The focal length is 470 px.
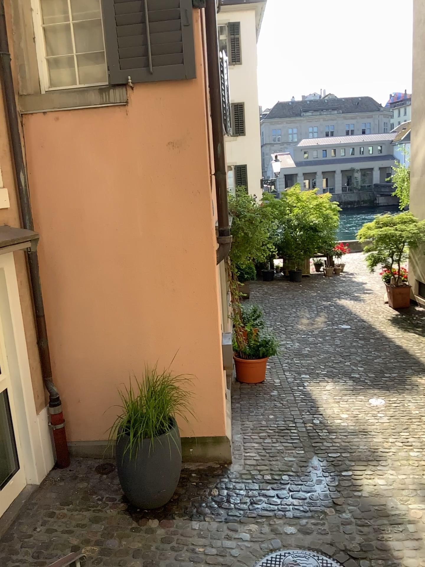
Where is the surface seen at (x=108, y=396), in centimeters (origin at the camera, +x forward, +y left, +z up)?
(457, 102, -112)

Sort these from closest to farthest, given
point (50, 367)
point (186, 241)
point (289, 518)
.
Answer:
point (289, 518) → point (186, 241) → point (50, 367)

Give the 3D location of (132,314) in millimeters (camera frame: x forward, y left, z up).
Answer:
(4414, 757, -307)

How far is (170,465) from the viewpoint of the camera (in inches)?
151

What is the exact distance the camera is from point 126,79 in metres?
3.96

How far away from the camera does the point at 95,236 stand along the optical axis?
430 centimetres

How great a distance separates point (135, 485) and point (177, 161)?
2.72 meters

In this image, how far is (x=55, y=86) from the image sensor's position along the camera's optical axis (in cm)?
432

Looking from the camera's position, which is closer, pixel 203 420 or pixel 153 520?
pixel 153 520

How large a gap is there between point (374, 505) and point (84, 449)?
2714 mm

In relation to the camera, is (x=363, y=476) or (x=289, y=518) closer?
(x=289, y=518)

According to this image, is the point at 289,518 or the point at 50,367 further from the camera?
the point at 50,367

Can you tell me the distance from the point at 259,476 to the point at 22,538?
79.6 inches

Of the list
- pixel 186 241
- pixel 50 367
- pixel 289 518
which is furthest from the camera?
pixel 50 367

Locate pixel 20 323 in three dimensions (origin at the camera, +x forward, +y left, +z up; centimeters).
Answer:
(398, 164, -35)

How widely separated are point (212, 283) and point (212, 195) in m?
0.79

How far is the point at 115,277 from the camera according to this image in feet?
14.3

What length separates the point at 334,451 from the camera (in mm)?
4645

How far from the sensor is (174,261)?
4.27 m

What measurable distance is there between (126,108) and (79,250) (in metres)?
1.33

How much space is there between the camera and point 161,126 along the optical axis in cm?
404

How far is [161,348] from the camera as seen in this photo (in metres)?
4.45

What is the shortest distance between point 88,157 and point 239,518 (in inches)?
130
